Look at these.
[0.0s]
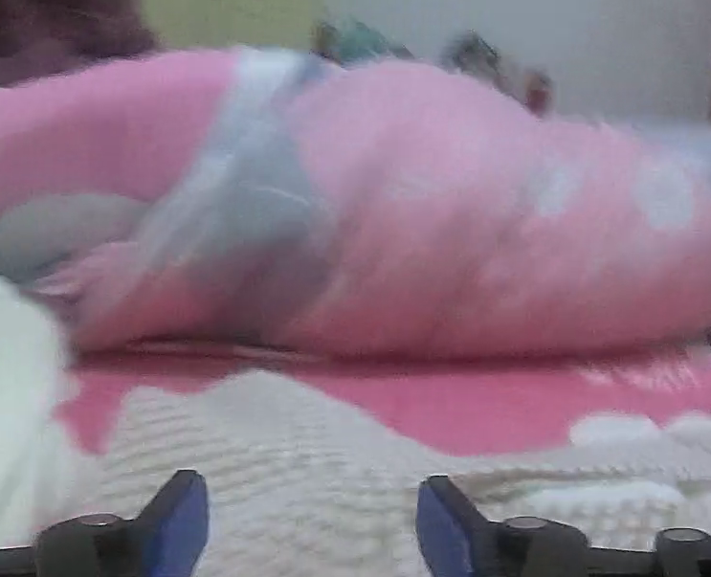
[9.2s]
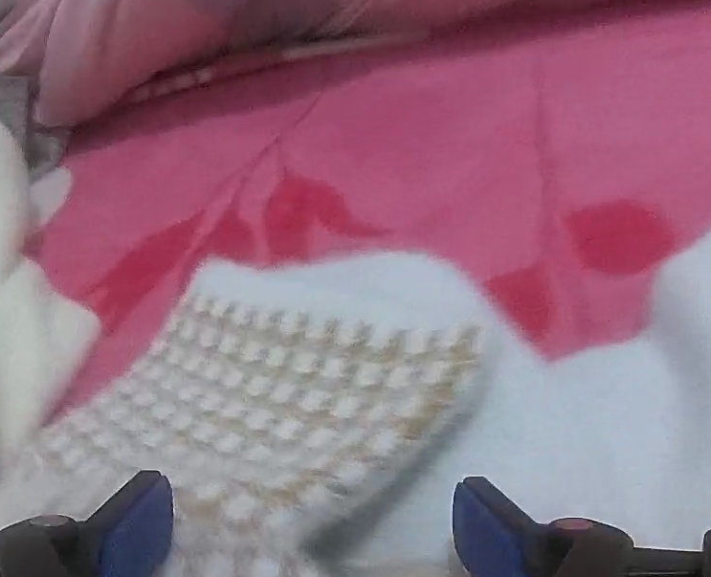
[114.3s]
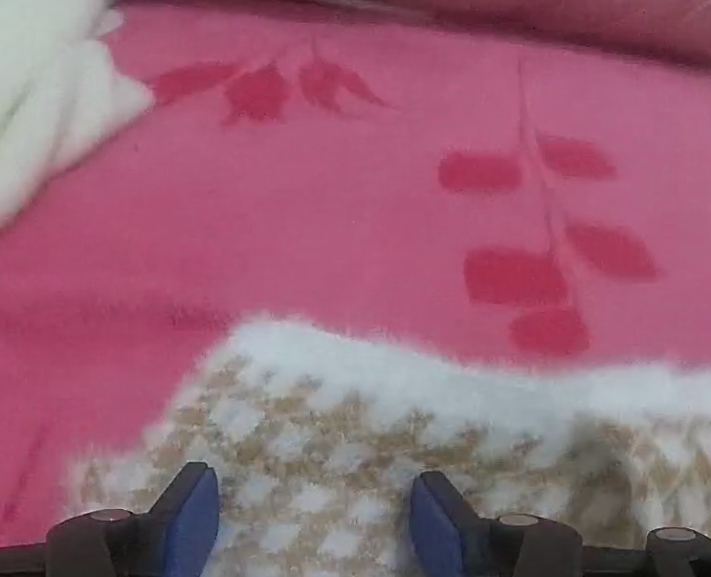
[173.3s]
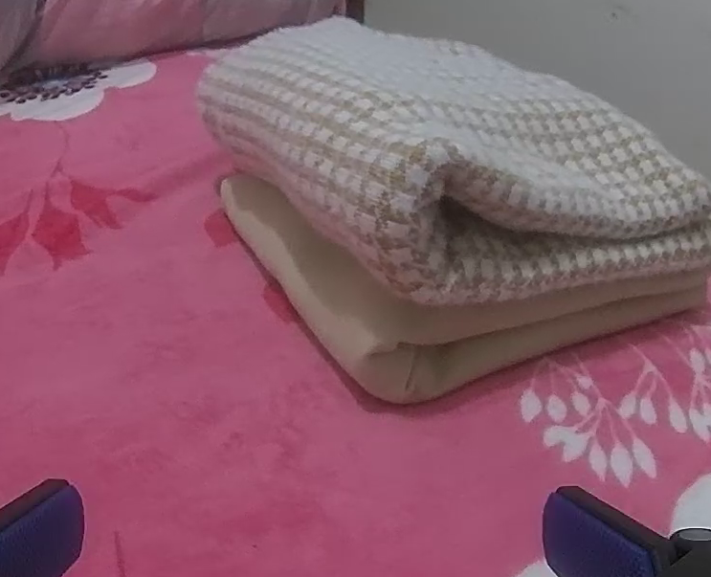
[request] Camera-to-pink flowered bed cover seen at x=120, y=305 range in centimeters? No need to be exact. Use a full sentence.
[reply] The z-distance from the camera to the pink flowered bed cover seen at x=120, y=305 is 40 centimetres.
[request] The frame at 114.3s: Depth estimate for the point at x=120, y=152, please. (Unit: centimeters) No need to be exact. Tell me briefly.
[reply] The point at x=120, y=152 is at a depth of 30 centimetres.
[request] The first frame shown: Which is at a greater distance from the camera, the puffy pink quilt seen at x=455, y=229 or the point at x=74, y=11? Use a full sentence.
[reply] Of the pair the puffy pink quilt seen at x=455, y=229 and the point at x=74, y=11, the one farther out is the point at x=74, y=11.
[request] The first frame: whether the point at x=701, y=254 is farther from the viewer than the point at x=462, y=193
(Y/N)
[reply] Y
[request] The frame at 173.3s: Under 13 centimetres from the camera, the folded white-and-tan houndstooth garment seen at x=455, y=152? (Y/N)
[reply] N
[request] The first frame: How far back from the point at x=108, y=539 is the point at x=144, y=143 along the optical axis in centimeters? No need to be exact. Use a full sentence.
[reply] The point at x=144, y=143 sits deeper in the scene than the point at x=108, y=539, by 49 centimetres.
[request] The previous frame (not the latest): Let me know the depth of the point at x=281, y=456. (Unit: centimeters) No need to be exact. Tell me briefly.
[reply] The point at x=281, y=456 is at a depth of 13 centimetres.
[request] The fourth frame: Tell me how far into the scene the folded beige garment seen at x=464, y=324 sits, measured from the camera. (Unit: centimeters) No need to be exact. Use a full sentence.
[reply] The picture puts the folded beige garment seen at x=464, y=324 at a depth of 33 centimetres.
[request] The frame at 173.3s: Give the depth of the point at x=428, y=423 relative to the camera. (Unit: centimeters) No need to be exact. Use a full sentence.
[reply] The estimated depth of the point at x=428, y=423 from the camera is 33 centimetres.
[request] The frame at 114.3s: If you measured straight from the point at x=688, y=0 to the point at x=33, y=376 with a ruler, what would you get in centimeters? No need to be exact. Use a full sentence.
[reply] The point at x=688, y=0 and the point at x=33, y=376 sit about 55 centimetres from each other.
